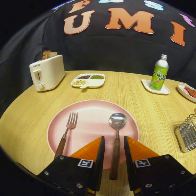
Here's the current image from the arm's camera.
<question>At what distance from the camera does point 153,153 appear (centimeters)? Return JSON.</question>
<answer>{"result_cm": 6.9}</answer>
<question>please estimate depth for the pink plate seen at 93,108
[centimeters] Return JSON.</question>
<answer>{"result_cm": 25.5}</answer>
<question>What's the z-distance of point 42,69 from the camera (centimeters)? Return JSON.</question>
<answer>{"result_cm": 31.2}</answer>
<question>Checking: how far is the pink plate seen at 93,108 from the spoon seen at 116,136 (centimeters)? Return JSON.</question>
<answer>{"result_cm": 11.7}</answer>
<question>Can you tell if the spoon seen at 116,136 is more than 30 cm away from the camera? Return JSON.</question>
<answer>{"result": false}</answer>
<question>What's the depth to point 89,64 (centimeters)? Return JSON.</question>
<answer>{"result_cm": 66.5}</answer>
